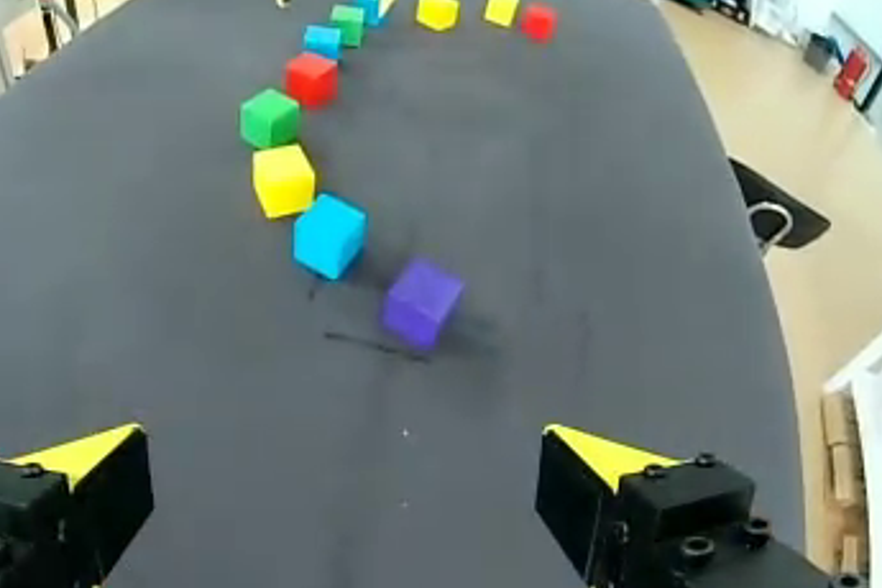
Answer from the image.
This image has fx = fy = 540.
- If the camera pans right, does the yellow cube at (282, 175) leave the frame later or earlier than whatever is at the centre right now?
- Earlier.
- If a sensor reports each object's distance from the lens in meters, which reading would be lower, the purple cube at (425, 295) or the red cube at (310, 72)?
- The purple cube.
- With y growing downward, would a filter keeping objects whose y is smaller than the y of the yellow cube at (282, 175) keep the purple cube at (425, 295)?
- No.
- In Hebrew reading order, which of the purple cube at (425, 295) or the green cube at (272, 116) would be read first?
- The purple cube.
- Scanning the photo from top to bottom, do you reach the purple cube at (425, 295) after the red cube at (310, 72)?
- Yes.
